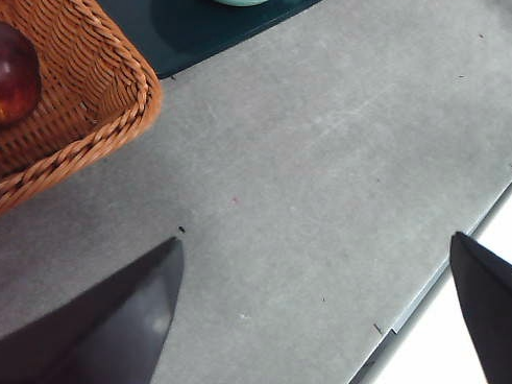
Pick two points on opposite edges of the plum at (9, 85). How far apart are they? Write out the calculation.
Actual size ≈ 5.9 cm
Opposite edges: (9, 25), (9, 124)
Size in the image = 124 − 25 = 99 px
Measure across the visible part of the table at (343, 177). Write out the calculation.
Actual size ≈ 25.5 cm
Opposite edges: (230, 50), (434, 278)
Size in the image = √((434 − 230)² + (278 − 50)²) = 306 px
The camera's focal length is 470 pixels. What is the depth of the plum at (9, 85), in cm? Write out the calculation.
Depth = focal length × actual size / size in the image = 470 × 5.9 / 99 = 28.0 cm
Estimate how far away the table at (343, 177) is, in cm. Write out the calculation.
Depth = focal length × actual size / size in the image = 470 × 25.5 / 306 = 39.2 cm
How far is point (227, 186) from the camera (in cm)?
35.5
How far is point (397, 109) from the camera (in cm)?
44.8
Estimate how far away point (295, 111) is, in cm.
40.5
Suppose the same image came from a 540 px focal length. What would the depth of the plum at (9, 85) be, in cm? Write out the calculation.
Depth = focal length × actual size / size in the image = 540 × 5.9 / 99 = 32.2 cm
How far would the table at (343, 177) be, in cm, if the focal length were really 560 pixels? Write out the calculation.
Depth = focal length × actual size / size in the image = 560 × 25.5 / 306 = 46.7 cm
